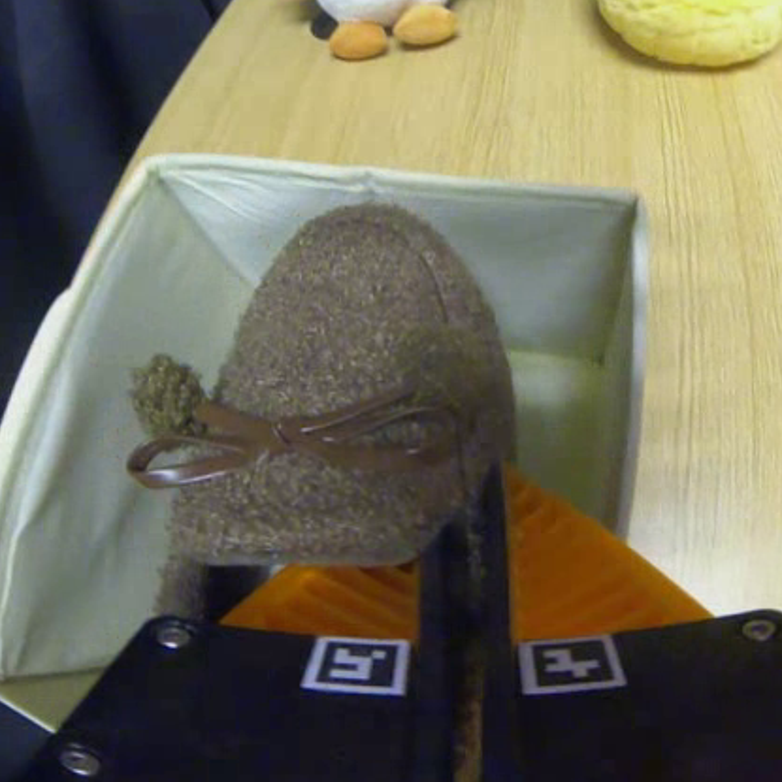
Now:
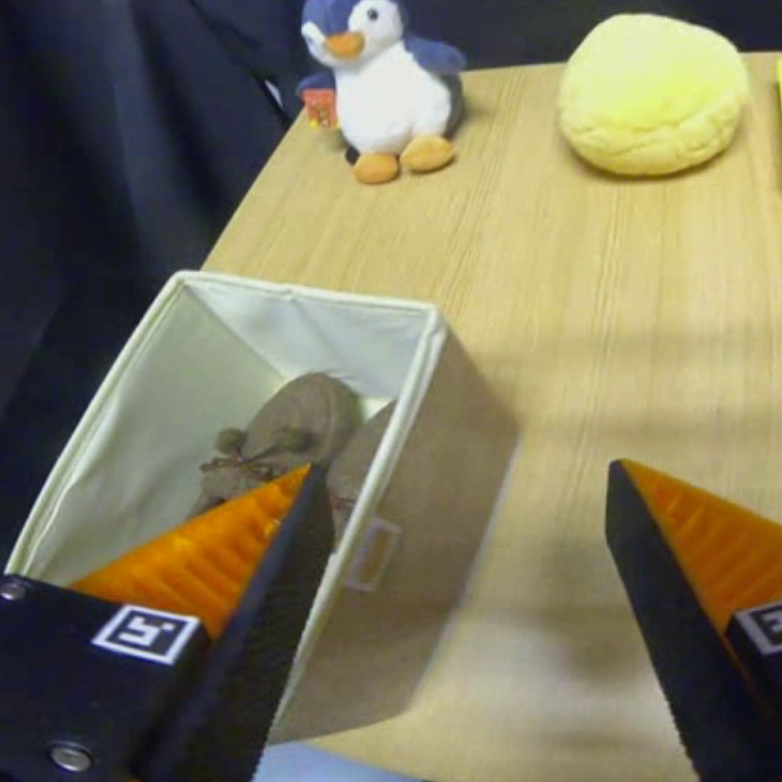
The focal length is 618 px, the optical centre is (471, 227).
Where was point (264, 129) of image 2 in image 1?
[187, 16]
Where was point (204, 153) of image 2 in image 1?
[112, 45]
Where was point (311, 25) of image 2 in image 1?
out of view
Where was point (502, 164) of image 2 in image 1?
[515, 45]
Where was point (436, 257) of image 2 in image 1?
[454, 143]
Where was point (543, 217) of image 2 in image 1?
[582, 103]
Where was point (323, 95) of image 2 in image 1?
out of view
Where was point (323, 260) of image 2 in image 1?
[298, 154]
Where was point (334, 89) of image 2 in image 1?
out of view
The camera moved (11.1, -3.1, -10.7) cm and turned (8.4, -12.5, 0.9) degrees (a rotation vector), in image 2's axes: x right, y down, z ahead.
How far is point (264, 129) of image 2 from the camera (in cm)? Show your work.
Match in image 1: (187, 16)
Lens distortion: too large to triangulate
Depth ≈ 103.9 cm
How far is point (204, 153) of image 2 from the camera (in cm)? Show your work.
Match in image 1: (112, 45)
Lens distortion: too large to triangulate
Depth ≈ 99.6 cm
